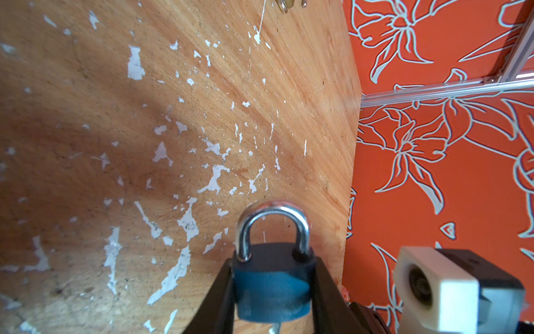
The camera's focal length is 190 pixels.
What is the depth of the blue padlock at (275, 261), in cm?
8.2
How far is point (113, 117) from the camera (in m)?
0.110
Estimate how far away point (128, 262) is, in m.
0.117
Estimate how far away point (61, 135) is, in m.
0.094
